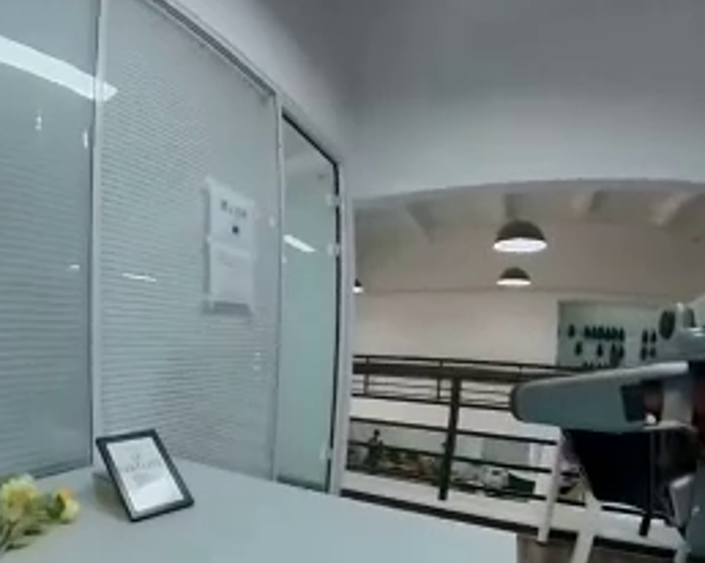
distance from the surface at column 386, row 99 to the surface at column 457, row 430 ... 2.36 m.
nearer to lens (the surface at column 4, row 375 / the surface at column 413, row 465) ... The surface at column 4, row 375.
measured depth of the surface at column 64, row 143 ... 0.94 m.
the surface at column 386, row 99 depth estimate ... 3.27 m.
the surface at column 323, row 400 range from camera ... 2.66 m.
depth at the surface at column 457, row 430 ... 2.85 m.
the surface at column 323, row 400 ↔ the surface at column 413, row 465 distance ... 1.03 m.
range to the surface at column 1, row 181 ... 0.75 m.
